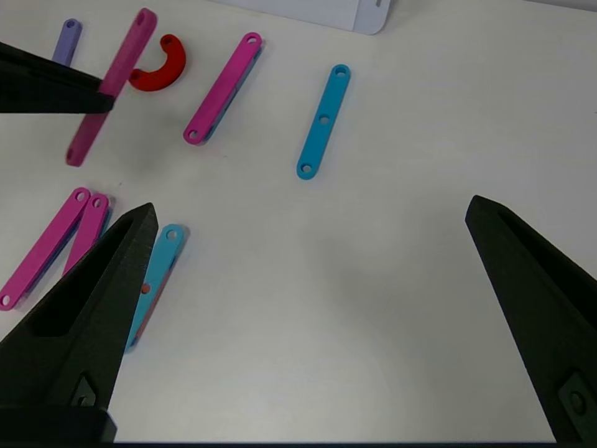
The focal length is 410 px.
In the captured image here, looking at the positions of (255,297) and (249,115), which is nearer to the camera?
(255,297)

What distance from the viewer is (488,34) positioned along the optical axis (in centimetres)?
38.4

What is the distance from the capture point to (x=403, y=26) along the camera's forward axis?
39.7cm

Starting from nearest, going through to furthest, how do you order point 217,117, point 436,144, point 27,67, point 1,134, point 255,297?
point 27,67, point 255,297, point 436,144, point 217,117, point 1,134

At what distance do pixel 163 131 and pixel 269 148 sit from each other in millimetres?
109

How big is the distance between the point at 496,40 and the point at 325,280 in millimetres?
274

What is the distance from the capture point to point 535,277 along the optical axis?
0.310 ft

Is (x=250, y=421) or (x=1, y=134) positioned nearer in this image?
(x=250, y=421)

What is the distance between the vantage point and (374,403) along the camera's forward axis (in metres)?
0.299

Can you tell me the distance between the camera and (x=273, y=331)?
32.3 centimetres

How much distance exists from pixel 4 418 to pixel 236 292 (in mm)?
276

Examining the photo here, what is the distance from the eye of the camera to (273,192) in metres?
0.360

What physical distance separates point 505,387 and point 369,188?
0.181 m

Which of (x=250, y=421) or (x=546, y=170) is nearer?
(x=250, y=421)

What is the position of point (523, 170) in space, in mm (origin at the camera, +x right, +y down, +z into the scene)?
(186, -44, 343)

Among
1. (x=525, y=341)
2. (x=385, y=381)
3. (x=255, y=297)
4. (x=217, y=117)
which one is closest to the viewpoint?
(x=525, y=341)

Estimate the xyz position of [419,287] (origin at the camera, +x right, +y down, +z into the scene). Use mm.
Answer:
(95, 50, 322)

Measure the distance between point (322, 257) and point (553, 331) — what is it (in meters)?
0.251

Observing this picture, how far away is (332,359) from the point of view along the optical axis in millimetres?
312

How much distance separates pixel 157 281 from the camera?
33.5cm

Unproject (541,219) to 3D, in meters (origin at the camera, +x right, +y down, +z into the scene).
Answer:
(0.193, -0.003, 0.329)

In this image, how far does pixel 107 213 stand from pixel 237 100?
0.164 m

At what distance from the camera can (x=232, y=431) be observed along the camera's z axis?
0.995 feet
